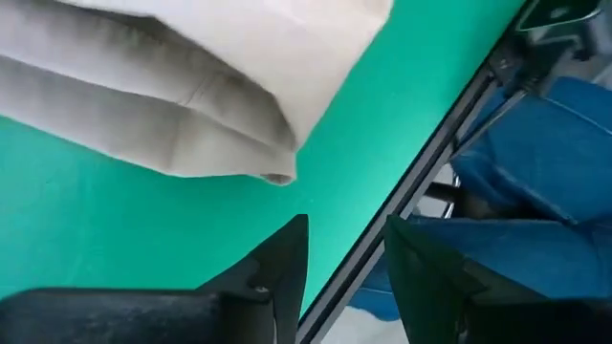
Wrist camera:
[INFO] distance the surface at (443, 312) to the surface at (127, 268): 13.5 centimetres
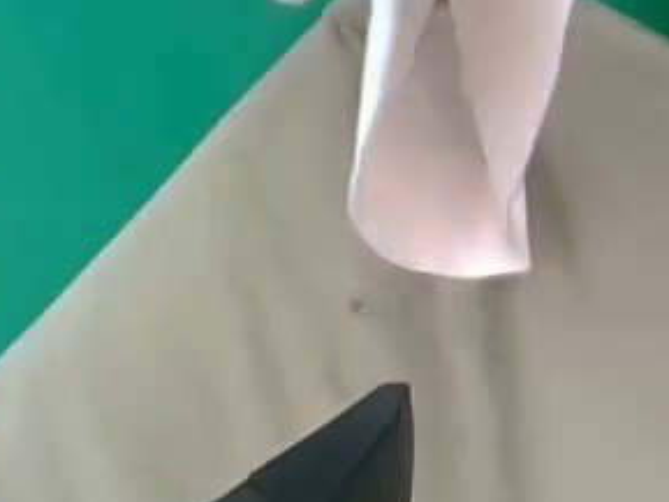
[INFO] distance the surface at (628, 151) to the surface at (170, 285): 16.5 centimetres
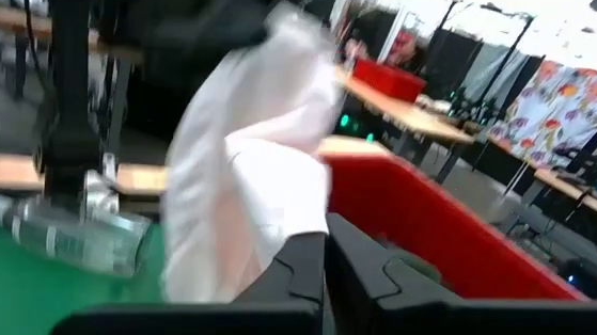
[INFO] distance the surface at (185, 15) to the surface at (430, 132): 265.0 centimetres
